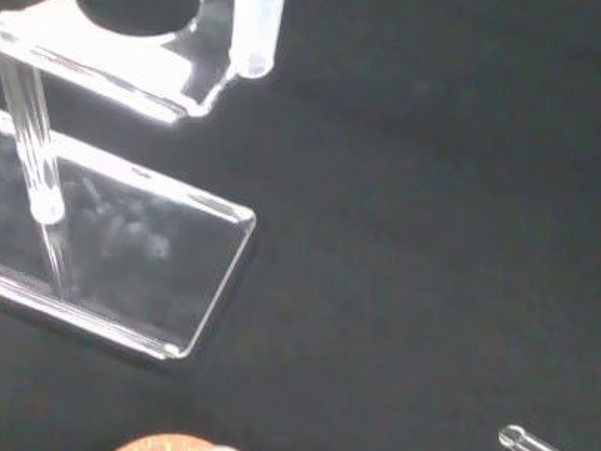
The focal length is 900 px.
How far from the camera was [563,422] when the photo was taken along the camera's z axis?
45.2 centimetres

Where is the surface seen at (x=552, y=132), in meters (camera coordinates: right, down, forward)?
(0.155, -0.057, 0.559)

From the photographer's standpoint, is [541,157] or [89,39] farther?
[541,157]

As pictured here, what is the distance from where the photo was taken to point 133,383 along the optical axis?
437mm

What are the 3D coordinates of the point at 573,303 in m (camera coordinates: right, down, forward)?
(0.149, 0.043, 0.492)

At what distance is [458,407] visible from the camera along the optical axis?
1.476ft

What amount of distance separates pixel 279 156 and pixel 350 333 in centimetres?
11.9

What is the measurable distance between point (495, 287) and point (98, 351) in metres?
0.213

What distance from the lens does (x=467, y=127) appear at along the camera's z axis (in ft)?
1.814

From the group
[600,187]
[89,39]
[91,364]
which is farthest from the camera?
[600,187]

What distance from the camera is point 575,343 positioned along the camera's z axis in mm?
478

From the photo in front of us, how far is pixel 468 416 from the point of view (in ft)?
1.468

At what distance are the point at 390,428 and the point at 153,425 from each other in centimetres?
11.4

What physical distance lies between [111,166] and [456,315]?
0.206 meters

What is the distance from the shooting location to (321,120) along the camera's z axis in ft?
1.778

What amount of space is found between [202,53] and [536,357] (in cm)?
25.3

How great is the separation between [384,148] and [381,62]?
68 mm

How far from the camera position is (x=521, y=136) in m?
0.554

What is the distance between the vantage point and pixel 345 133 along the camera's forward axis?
1.767 ft

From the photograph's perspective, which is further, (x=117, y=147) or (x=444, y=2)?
(x=444, y=2)

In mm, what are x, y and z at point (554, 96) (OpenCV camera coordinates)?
(160, -81, 576)

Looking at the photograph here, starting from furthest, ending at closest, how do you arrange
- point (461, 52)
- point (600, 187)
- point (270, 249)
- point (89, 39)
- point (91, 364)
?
point (461, 52), point (600, 187), point (270, 249), point (91, 364), point (89, 39)

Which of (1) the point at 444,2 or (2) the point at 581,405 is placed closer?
(2) the point at 581,405
